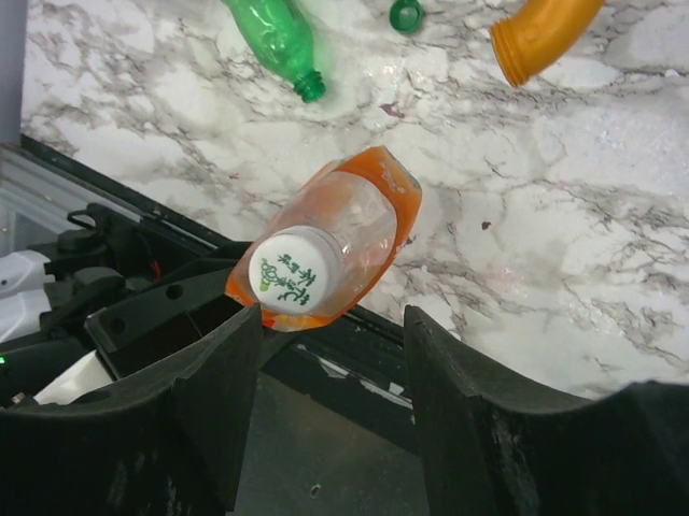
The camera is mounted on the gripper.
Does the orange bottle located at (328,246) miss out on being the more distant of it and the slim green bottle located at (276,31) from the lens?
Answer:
yes
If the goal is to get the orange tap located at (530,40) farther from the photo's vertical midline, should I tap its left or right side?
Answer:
left
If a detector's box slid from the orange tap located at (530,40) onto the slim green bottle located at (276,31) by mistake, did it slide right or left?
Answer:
left
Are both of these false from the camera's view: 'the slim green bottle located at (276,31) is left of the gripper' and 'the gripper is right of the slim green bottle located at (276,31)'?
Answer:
no
